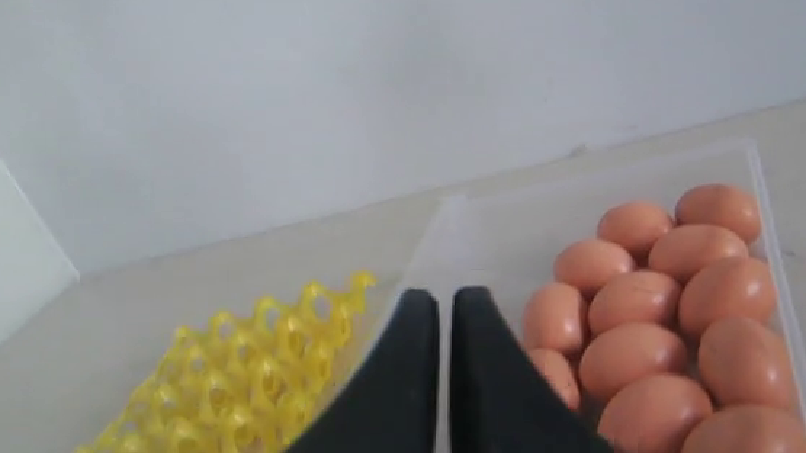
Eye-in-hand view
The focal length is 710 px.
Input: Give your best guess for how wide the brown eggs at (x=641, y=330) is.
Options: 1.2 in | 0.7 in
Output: 1.2 in
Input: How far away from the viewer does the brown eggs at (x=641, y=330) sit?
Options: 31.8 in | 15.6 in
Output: 15.6 in
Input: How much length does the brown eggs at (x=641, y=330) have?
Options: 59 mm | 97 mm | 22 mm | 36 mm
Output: 59 mm
